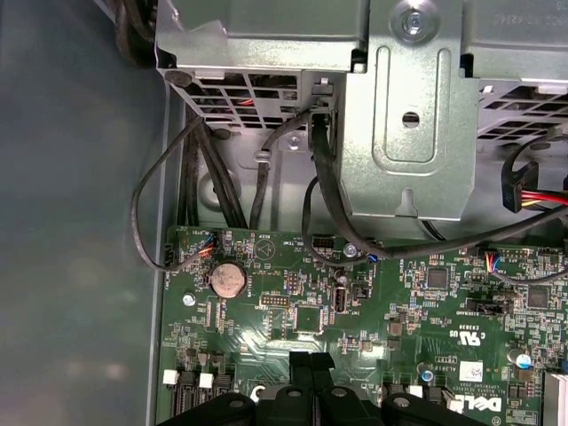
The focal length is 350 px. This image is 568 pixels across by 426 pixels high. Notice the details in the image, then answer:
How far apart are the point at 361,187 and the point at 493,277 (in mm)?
130

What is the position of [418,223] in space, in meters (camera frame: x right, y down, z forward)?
(0.084, 0.003, 0.218)

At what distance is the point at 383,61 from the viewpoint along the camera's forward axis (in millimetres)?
127

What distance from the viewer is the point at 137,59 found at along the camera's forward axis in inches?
6.18

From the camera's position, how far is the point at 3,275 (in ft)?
0.326

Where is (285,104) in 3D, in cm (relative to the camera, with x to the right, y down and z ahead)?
(0.1, -5.5, 17.1)

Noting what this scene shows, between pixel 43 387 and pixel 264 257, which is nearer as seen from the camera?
pixel 43 387

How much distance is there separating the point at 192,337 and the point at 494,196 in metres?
0.206

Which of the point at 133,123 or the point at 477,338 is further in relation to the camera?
the point at 477,338

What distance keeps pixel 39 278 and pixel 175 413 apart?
0.437ft

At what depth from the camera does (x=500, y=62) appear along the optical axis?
0.420 feet

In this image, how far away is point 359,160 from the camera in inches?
4.99

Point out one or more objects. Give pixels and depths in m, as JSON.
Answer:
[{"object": "metal drive cage", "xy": [398, 114], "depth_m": 0.126}]

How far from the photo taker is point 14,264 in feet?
0.340

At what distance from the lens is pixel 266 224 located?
0.226 metres

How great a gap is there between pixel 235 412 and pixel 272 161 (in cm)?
16.0

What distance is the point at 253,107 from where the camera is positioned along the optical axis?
0.179 meters

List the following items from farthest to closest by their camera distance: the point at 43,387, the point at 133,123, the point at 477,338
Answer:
the point at 477,338
the point at 133,123
the point at 43,387
